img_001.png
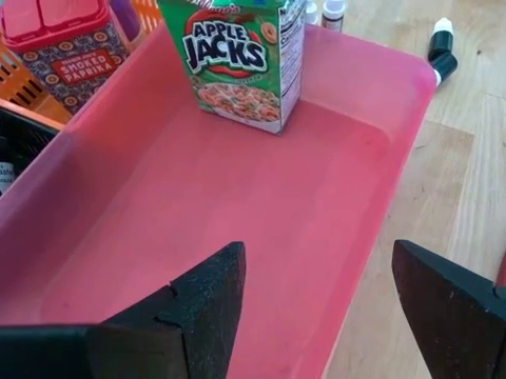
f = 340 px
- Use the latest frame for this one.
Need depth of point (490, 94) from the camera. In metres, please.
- The camera sees point (490, 94) at a depth of 0.266 m.
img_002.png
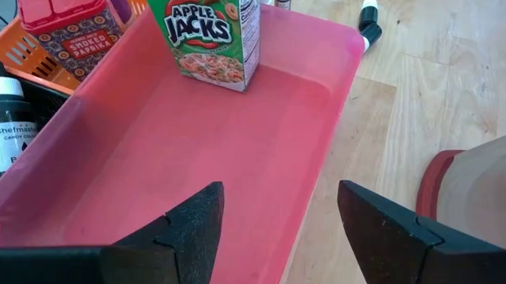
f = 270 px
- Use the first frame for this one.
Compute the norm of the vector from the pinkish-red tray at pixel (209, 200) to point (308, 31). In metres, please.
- The distance of the pinkish-red tray at pixel (209, 200) from point (308, 31) is about 0.135 m.
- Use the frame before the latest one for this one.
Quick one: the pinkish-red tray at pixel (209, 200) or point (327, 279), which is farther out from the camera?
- Measured from the camera, the farther of point (327, 279) and the pinkish-red tray at pixel (209, 200) is the pinkish-red tray at pixel (209, 200).
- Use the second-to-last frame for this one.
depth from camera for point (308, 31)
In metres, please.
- Looking through the camera, point (308, 31) is about 0.225 m away.
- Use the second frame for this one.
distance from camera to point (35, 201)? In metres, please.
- The camera's distance to point (35, 201) comes out to 0.191 m.
